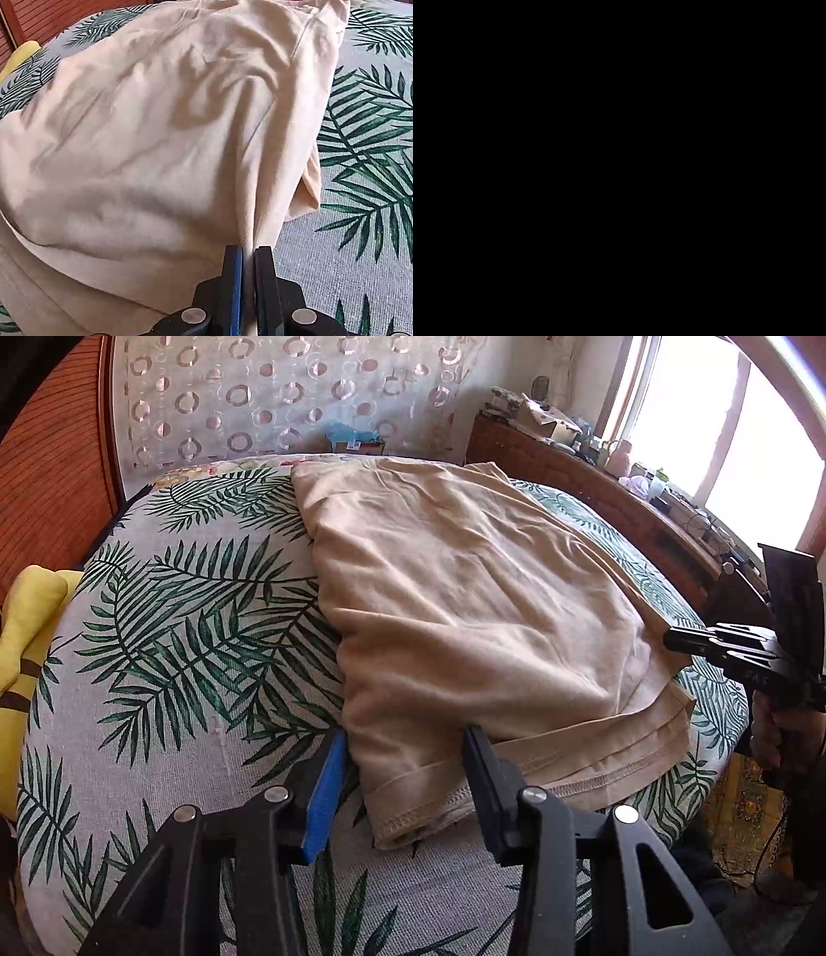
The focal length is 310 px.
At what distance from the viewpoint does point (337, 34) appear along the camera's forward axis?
27.6cm

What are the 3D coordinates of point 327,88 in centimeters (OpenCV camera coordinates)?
(9.3, -6.3, 22.7)

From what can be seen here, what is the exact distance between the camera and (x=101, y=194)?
18.6cm

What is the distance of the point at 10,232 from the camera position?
0.201 meters

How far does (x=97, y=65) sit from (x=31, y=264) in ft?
0.749

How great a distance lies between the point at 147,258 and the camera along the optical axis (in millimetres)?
166

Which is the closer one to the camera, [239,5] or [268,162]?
[268,162]

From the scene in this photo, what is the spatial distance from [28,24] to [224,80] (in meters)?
0.937

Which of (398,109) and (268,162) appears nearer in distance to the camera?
(268,162)

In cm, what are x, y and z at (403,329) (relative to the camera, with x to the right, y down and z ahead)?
(9.4, 8.0, 11.7)

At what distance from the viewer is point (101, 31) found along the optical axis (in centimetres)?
43.7

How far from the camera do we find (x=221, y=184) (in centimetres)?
17.5

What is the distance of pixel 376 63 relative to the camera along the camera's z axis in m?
0.264

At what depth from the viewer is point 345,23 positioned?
11.90 inches

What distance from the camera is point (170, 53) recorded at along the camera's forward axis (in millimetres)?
292

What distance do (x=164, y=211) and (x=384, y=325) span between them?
0.132 meters

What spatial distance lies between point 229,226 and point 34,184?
150 millimetres

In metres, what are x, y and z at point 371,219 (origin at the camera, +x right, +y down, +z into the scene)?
(0.095, 0.030, 0.163)

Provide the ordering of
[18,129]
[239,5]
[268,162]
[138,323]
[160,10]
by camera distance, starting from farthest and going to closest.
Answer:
[160,10] > [239,5] > [18,129] > [268,162] > [138,323]

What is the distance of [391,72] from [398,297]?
214 mm

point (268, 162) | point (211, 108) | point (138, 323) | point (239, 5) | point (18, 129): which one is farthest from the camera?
point (239, 5)

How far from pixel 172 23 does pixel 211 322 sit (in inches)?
14.87

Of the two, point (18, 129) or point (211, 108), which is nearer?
point (211, 108)
